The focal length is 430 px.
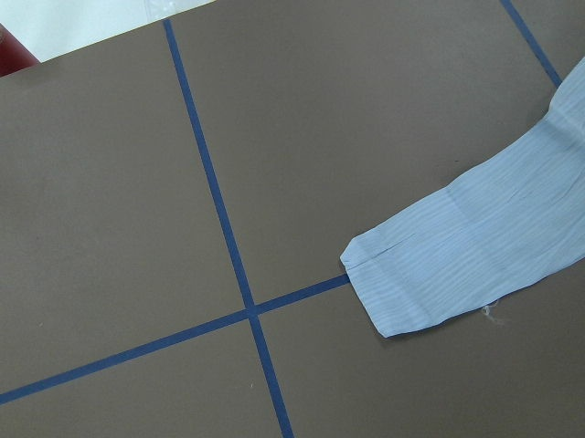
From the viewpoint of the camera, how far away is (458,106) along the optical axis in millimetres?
479

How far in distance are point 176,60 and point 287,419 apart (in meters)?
0.437

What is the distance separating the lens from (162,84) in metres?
0.529

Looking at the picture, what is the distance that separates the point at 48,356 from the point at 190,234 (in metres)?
0.193

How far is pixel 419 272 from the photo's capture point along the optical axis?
42.9cm

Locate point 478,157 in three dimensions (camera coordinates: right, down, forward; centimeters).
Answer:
(20.0, -6.9, 45.9)

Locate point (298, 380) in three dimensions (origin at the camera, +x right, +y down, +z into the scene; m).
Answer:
(0.005, 0.155, 0.411)

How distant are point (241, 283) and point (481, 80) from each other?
353 mm

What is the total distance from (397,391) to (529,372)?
0.403ft

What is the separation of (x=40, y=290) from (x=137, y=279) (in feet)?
0.363

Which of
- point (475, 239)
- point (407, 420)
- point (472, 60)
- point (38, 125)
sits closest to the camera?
point (407, 420)

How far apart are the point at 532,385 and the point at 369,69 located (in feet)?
1.225

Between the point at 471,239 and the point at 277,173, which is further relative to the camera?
the point at 277,173

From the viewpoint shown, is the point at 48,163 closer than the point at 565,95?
No

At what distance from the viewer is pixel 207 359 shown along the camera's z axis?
1.398ft

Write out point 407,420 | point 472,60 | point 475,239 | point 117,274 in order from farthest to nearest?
1. point 472,60
2. point 117,274
3. point 475,239
4. point 407,420

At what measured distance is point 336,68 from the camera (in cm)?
50.9

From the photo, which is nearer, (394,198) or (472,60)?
(394,198)

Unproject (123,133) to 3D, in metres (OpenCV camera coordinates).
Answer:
(-0.204, -0.106, 0.513)

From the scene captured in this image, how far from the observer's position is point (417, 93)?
1.603 feet

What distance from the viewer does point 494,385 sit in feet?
1.287

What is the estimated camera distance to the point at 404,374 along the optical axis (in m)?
0.403

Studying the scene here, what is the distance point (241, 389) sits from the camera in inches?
16.31
